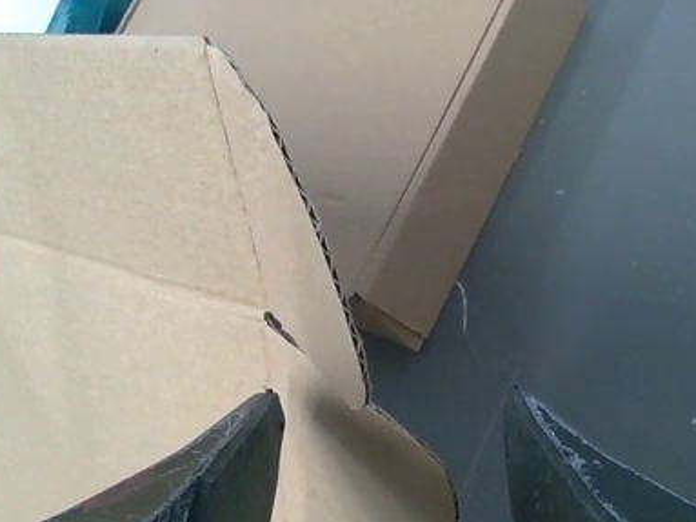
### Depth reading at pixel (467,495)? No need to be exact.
29 cm

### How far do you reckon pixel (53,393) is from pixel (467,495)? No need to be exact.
17 cm

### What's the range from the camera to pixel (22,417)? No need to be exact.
27 cm

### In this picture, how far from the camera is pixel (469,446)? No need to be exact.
30 cm

